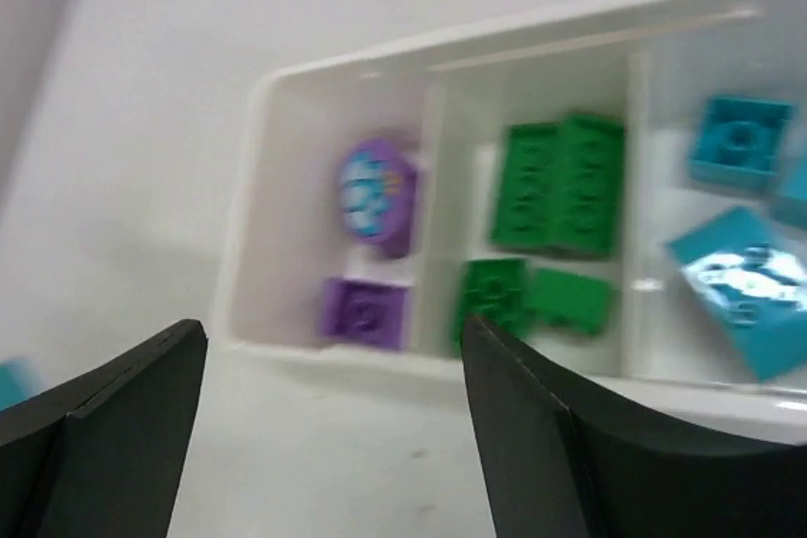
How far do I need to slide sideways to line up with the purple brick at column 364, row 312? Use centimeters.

right 1.2 cm

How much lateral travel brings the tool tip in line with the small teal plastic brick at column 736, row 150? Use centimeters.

right 16.1 cm

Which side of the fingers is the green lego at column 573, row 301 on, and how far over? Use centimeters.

right 9.8 cm

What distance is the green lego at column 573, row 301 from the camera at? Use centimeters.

approx. 23.7 cm

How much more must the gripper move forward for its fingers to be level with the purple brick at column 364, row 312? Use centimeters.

approx. 7.8 cm

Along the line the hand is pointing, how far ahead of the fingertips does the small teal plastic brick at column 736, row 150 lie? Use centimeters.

approx. 9.6 cm

